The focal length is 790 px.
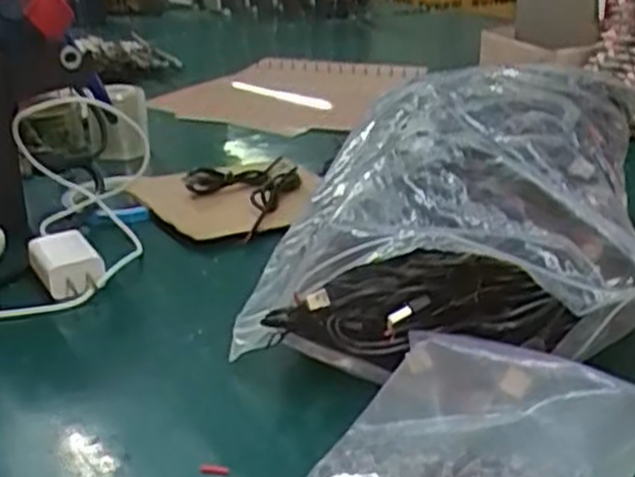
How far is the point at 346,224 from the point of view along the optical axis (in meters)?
0.42

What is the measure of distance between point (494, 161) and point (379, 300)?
0.10 m

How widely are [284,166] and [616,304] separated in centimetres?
40.7

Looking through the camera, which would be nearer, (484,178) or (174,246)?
(484,178)

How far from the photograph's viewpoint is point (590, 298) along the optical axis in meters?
0.38

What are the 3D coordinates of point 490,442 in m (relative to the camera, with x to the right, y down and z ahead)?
(0.076, 0.089, 0.348)

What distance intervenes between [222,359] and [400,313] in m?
0.10

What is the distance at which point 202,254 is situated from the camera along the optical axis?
578mm

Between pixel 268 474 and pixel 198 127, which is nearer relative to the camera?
pixel 268 474

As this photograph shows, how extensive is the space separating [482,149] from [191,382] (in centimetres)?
20.4

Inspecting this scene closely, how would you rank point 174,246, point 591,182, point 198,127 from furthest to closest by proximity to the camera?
point 198,127, point 174,246, point 591,182

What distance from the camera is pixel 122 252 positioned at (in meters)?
0.55

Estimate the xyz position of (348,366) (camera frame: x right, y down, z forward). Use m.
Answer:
(0.016, 0.068, 0.419)

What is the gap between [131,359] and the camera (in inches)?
17.89

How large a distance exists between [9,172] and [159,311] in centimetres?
19.3

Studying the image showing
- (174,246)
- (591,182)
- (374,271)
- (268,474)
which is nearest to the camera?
(268,474)

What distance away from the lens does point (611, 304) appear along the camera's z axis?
1.227 feet

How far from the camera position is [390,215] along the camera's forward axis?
1.380 ft

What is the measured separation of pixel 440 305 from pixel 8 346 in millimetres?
250

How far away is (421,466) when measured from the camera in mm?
331

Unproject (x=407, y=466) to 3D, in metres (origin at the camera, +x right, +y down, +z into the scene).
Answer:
(0.038, 0.096, 0.332)

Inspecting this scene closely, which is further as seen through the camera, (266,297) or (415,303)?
(266,297)

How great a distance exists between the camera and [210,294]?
0.52 m
